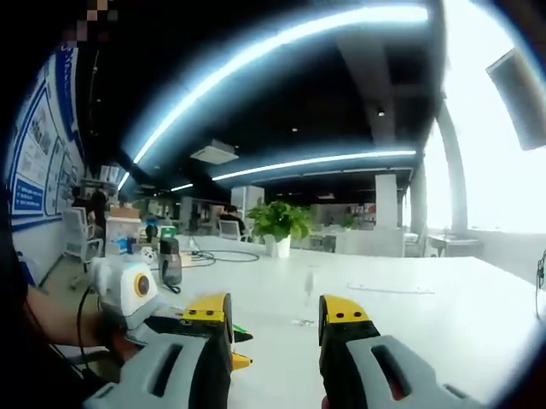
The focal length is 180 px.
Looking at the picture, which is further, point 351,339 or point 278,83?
point 278,83

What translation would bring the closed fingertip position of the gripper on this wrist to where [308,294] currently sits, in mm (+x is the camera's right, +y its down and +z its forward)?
(40, 102, 184)

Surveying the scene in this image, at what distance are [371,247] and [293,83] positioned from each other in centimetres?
223.4

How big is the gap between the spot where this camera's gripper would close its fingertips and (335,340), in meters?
0.07

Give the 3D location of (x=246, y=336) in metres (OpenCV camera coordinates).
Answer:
(-0.039, 0.143, 0.168)

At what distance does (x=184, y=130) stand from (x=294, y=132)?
2224 millimetres

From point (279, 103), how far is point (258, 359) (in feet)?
9.67

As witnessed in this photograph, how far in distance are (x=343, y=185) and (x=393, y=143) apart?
90.52 inches

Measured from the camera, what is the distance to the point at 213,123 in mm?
2914

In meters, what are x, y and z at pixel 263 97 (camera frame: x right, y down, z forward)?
(-0.268, -1.692, 2.335)

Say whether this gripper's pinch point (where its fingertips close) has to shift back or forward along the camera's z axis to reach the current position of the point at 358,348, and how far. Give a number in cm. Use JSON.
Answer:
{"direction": "back", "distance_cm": 7.7}

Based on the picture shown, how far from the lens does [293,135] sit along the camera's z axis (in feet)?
10.95

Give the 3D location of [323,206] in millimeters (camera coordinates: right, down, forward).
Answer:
(1264, -108, 5281)

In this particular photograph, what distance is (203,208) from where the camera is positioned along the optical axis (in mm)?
5125

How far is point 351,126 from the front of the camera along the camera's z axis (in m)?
2.83

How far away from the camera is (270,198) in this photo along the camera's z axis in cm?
539.1

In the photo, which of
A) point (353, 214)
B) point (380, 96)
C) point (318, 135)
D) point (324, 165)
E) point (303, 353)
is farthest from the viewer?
point (353, 214)

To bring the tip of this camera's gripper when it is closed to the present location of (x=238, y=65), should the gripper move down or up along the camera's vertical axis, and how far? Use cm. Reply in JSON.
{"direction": "up", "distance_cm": 172.2}

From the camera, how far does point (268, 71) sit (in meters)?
1.83

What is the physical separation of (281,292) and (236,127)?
3.30 metres

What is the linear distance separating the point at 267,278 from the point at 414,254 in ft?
8.03

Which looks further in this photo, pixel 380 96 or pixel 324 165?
pixel 324 165

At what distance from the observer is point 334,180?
16.954 feet

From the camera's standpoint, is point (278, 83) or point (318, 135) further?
point (318, 135)

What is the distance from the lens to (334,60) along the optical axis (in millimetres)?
1569

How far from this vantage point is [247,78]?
1.95m

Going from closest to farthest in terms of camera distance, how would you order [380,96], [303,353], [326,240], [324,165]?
[303,353], [380,96], [326,240], [324,165]
